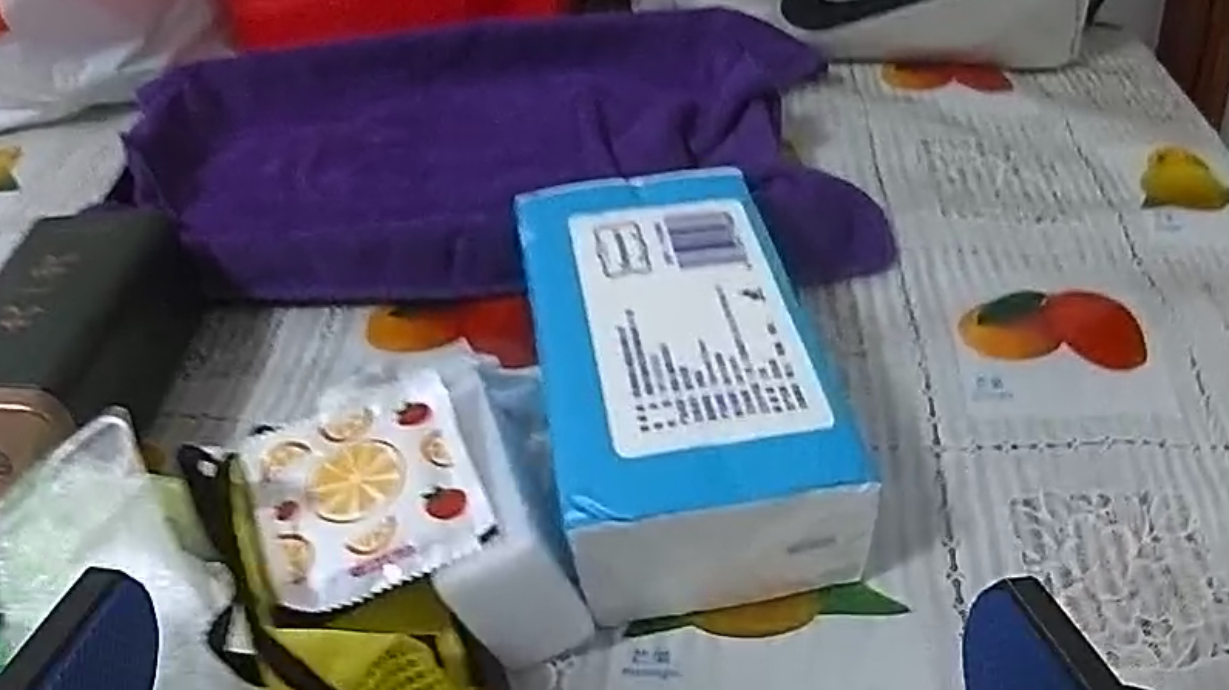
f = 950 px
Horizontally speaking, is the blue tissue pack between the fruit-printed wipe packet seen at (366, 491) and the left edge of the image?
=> no
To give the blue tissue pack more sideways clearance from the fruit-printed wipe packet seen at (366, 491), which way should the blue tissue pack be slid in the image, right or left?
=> right
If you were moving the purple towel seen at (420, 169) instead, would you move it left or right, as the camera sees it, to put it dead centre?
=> right
